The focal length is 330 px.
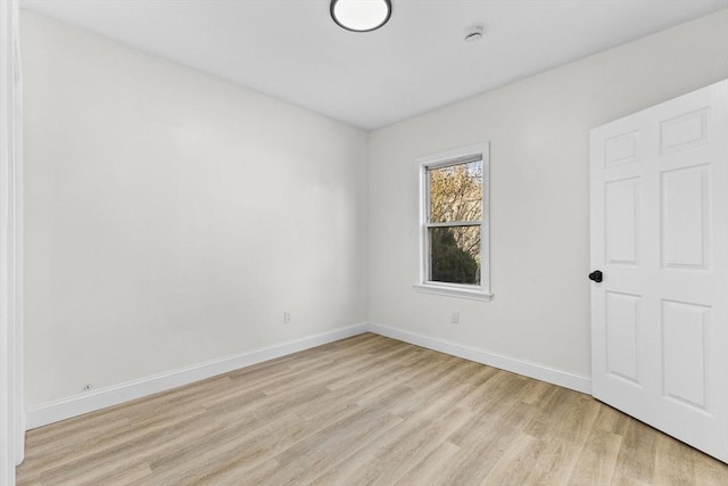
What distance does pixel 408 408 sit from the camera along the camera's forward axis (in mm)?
2406

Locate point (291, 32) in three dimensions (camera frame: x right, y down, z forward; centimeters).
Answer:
(-52, -151, 236)

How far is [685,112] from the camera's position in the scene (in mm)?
1986

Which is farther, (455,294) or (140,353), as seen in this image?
(455,294)

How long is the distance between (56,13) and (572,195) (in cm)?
396

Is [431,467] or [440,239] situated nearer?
[431,467]

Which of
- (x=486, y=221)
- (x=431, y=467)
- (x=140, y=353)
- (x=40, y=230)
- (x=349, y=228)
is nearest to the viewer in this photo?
(x=431, y=467)

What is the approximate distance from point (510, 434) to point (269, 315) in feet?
7.62

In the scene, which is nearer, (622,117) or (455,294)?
(622,117)

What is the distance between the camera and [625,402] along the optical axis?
2283 millimetres

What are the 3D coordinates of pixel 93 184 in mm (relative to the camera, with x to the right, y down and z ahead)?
(-1933, -415, 2361)

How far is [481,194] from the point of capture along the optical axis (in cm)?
340

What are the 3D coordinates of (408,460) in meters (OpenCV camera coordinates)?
(0.25, 1.21, 1.83)

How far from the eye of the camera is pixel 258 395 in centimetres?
259

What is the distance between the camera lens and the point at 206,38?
95.8 inches

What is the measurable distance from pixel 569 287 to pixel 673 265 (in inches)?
30.3

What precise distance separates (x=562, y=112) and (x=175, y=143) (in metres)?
3.25

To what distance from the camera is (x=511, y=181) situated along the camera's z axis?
309 centimetres

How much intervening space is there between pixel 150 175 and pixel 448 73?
8.64ft

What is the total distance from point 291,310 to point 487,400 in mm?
2062

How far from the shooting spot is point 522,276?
9.93 ft

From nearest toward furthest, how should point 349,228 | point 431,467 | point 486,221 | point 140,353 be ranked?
point 431,467 → point 140,353 → point 486,221 → point 349,228

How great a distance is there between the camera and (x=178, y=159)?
2.76 meters
